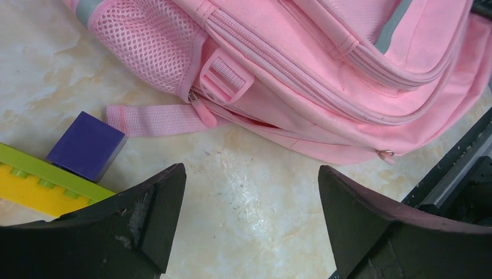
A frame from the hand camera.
The axial distance from the jaws to the bag at (347, 77) is 3 inches.
The fingertips would come level with the small purple block at (87, 147) after a forward move of 1 inch.
The lateral correction needed for the bag at (347, 77) is to the right.
